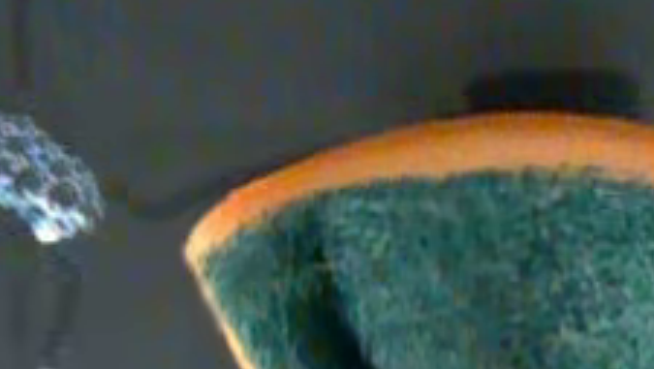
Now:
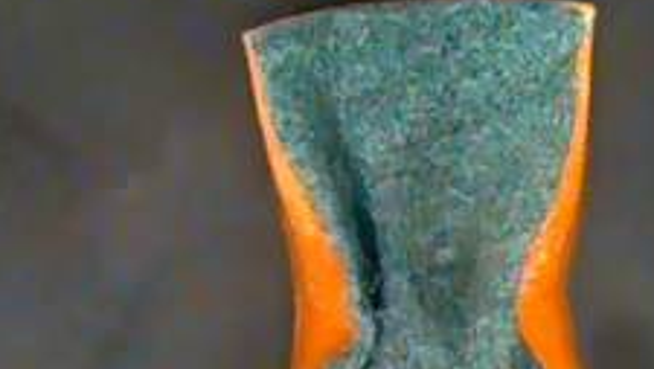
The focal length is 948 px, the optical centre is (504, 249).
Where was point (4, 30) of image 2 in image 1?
out of view
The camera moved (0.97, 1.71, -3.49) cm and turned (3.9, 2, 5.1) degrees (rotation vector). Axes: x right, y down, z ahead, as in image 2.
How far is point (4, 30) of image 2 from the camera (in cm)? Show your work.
In image 1: out of view, so can't triangulate
Depth by eye ~ 16.1 cm
